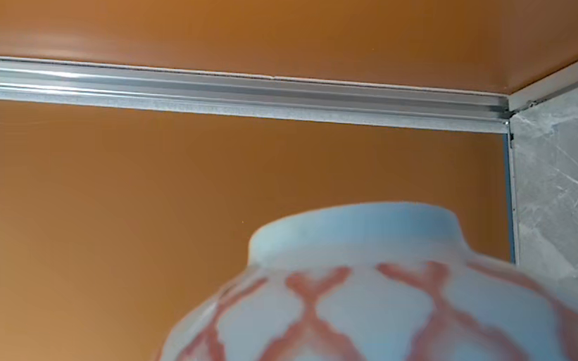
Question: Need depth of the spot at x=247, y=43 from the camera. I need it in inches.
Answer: Roughly 22 in.

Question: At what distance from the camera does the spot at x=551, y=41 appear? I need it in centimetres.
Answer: About 60 cm.

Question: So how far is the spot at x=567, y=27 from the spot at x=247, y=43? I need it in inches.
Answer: It's about 13 in.

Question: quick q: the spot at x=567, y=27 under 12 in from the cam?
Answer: No

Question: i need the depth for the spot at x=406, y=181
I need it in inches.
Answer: Approximately 29 in.

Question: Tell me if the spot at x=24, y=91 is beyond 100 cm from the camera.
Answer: No

